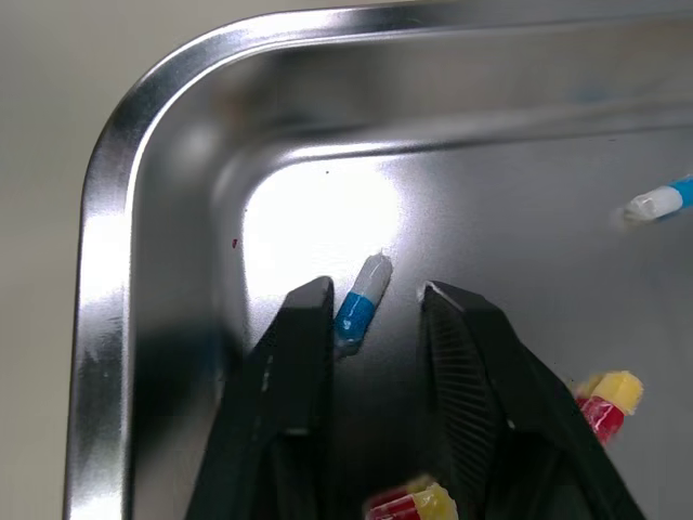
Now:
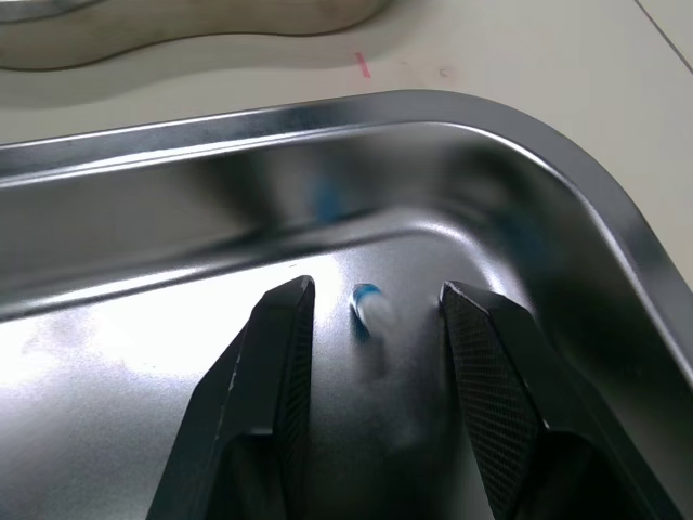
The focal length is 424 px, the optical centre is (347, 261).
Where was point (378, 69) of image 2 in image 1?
out of view
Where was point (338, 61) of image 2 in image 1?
out of view
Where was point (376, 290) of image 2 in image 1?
moved
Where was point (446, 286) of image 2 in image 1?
on the gripper
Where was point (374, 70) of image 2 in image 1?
out of view
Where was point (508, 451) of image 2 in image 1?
on the gripper
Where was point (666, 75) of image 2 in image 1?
out of view
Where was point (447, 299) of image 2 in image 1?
on the gripper
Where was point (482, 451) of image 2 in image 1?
on the gripper
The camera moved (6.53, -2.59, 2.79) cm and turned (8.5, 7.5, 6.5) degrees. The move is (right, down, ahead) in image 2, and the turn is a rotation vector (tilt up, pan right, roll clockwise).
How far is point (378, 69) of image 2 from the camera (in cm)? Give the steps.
Same point in image 1: out of view, so can't triangulate
Estimated depth ≈ 14.3 cm
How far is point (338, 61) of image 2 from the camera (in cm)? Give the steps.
Same point in image 1: out of view, so can't triangulate
Estimated depth ≈ 14.2 cm
